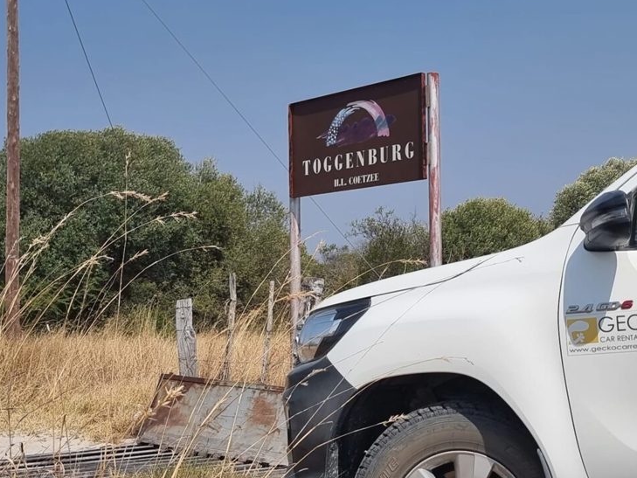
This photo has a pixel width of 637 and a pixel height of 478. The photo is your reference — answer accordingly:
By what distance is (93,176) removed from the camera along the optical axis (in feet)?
84.5

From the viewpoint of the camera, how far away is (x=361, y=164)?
10.2 meters

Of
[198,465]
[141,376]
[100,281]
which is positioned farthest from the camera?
[100,281]

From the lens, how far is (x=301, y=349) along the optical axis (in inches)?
147

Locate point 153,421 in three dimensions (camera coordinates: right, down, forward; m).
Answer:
(-1.39, 1.53, 7.04)

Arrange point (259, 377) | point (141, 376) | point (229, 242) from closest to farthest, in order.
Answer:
point (259, 377)
point (141, 376)
point (229, 242)

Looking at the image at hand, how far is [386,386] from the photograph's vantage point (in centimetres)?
349

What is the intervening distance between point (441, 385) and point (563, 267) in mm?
759

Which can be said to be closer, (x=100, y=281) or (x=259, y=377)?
(x=259, y=377)

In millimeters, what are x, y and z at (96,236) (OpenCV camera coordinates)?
(-6423, -77, 24312)

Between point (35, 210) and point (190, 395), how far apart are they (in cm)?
1961

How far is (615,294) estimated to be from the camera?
2.82 meters

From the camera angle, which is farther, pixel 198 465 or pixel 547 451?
pixel 198 465

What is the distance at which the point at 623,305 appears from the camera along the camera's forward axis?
2.79m

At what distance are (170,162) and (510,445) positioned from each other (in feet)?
84.3

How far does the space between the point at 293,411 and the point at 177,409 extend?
3.59 m

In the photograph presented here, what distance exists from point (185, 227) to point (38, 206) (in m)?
4.36

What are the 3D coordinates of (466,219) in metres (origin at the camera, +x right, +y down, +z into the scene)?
(4.41, -0.57, 24.64)

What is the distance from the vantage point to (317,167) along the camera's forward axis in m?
10.9

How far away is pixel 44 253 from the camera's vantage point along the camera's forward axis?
23295 millimetres

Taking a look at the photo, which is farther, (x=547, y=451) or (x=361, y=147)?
(x=361, y=147)

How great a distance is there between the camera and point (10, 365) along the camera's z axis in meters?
4.57

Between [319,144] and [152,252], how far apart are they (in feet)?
49.1
